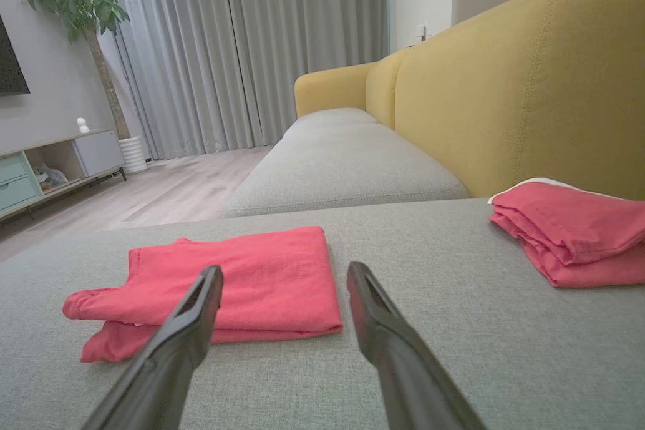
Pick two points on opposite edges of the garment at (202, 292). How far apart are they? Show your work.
Physical span ≈ 22.2 cm
Endpoints: (63, 310), (332, 277)
Span in pixels = √((332 - 63)² + (310 - 277)²) = 271 px
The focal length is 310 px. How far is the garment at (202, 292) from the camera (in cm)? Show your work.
Depth = focal length · physical span / span in pixels = 310 · 22.2 / 271 = 25.4 cm
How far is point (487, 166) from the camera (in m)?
0.601
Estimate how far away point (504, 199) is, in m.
0.338
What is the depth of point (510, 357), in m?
0.199
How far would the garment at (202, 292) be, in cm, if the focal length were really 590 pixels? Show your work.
Depth = focal length · physical span / span in pixels = 590 · 22.2 / 271 = 48.3 cm
